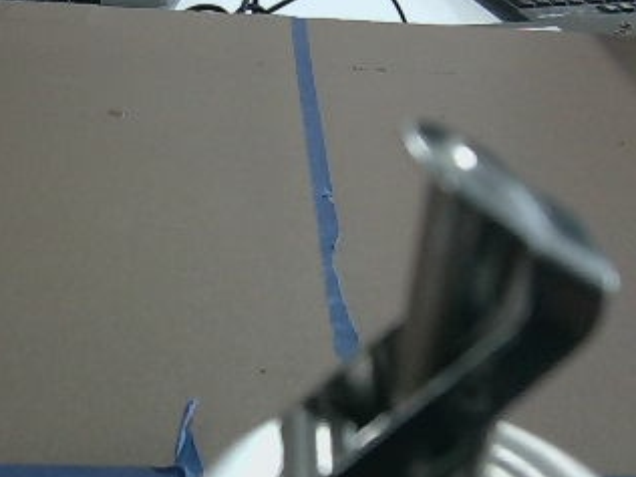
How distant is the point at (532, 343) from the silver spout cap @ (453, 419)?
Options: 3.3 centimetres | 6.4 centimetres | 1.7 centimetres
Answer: 1.7 centimetres
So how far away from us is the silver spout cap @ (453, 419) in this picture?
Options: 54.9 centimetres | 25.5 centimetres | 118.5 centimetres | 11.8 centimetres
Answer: 11.8 centimetres
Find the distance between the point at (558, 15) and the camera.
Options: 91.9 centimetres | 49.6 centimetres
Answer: 91.9 centimetres
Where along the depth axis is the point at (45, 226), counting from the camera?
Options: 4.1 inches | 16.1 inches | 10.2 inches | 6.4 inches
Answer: 16.1 inches
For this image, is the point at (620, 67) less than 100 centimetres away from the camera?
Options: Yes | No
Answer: Yes
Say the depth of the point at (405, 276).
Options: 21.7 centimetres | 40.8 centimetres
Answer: 40.8 centimetres
